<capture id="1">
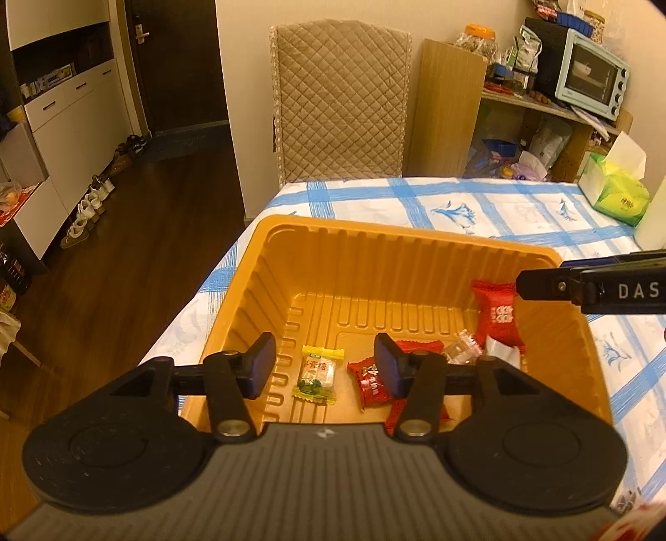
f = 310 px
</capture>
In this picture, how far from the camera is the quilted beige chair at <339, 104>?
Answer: 86.8 cm.
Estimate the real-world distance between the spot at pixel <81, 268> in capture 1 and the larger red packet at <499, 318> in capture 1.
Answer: 183.6 cm.
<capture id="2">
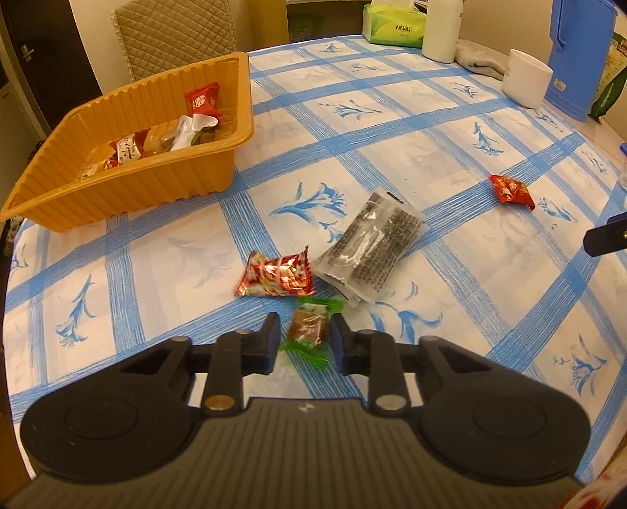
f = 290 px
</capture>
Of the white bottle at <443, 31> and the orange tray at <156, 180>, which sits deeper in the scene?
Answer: The white bottle.
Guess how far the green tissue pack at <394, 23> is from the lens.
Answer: 43.7 cm.
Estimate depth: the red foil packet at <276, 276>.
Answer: 18.0 cm.
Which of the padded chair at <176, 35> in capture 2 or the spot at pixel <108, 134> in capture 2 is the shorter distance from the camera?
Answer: The spot at pixel <108, 134> in capture 2.
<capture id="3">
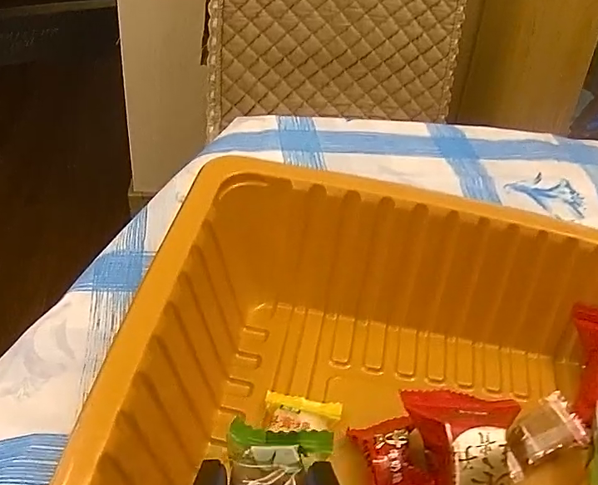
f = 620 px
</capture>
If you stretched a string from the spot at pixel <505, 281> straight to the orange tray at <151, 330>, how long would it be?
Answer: 16.6 cm.
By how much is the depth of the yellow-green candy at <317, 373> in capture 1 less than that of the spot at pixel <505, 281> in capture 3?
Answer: 6.9 cm.
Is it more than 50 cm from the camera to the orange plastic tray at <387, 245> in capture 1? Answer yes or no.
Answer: No.
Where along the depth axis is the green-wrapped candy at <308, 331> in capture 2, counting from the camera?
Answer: 15.7 cm.
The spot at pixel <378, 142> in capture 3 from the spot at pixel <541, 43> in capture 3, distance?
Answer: 72.1 cm.
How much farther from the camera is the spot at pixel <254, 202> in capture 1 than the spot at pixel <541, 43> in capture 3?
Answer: 37.1 cm.
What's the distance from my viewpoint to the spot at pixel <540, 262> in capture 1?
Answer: 22.7 cm.
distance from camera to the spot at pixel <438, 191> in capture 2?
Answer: 23.3 cm.
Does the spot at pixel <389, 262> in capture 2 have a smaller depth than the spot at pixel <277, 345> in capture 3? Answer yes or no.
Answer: Yes.
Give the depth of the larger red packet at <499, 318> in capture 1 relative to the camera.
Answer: 22.4 cm.
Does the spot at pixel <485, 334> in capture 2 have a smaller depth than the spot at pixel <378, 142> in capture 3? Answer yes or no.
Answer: Yes.
